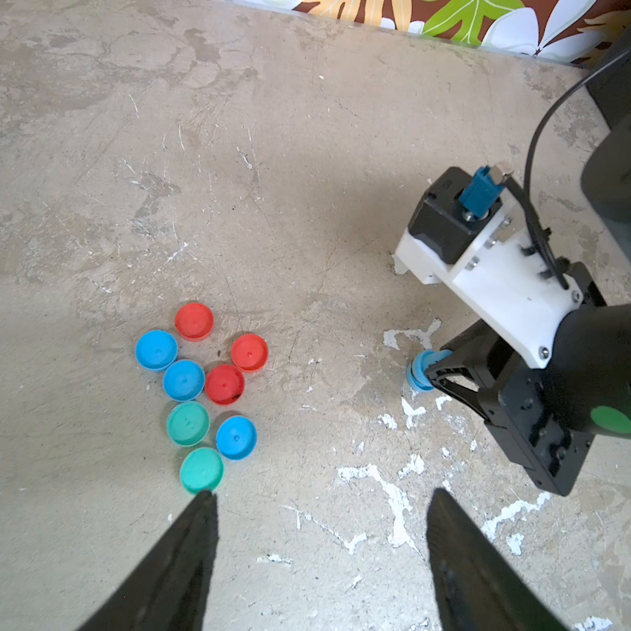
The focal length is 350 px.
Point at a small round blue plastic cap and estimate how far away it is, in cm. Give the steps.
Pixel: (237, 432)
Opposite edges: (219, 429), (254, 446)
Apparent size = sqrt((254 - 219)**2 + (446 - 429)**2) = 39 px
True size ~ 2.6 cm
Depth = focal length * true size / apparent size = 350 * 2.6 / 39 = 23.3 cm
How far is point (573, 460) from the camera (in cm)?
17.4
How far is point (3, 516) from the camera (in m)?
0.193
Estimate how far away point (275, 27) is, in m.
0.410
